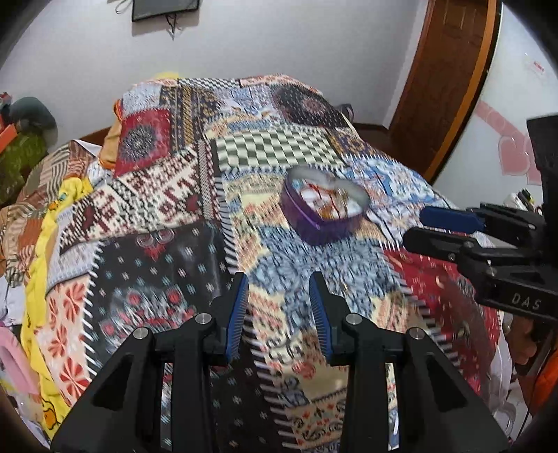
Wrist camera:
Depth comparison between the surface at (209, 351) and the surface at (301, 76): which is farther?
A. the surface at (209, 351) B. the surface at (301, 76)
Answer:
B
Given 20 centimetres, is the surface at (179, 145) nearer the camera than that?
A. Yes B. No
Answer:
B
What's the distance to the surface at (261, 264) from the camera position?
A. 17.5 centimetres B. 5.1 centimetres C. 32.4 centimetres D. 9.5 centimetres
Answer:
A
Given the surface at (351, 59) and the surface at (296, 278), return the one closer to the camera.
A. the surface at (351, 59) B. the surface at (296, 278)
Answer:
B
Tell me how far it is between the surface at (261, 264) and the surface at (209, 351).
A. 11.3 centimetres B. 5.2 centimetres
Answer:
A
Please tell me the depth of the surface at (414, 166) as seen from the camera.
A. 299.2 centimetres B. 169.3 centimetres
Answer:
B
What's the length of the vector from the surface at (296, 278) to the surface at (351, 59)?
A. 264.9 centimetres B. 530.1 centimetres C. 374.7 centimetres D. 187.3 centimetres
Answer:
D
